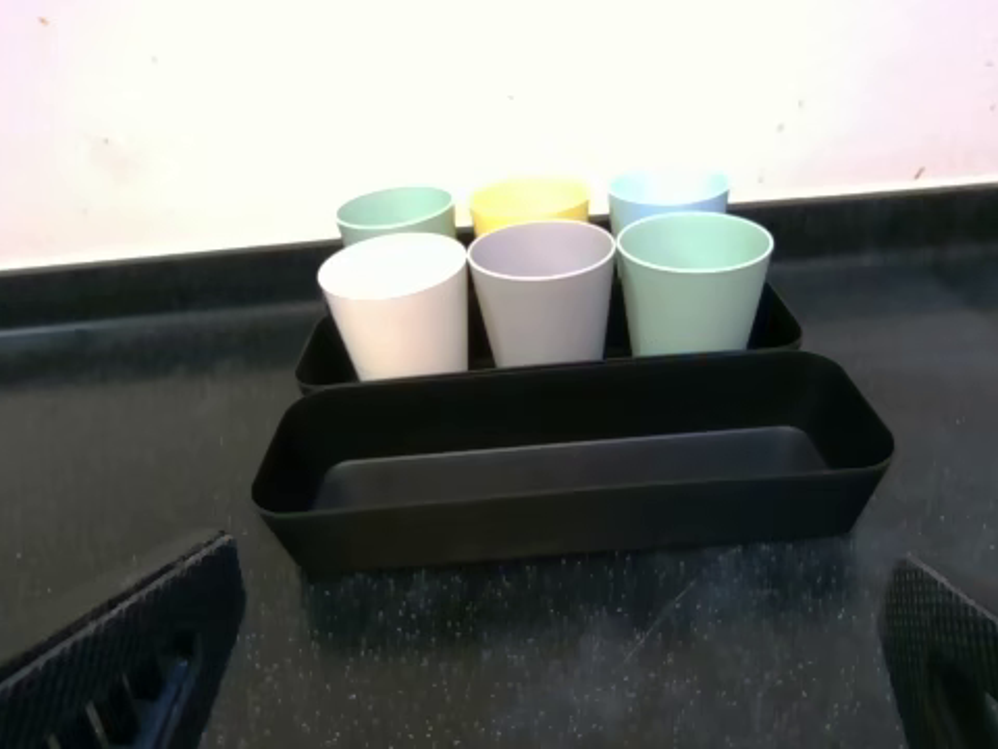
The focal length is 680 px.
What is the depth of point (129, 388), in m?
0.427
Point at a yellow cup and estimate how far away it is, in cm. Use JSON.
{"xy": [556, 190], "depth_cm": 43.2}
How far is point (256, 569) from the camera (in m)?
0.291
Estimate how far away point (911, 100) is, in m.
0.449
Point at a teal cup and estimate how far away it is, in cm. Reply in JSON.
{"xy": [687, 277], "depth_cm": 31.1}
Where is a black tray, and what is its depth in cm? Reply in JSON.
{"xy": [672, 450], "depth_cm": 33.4}
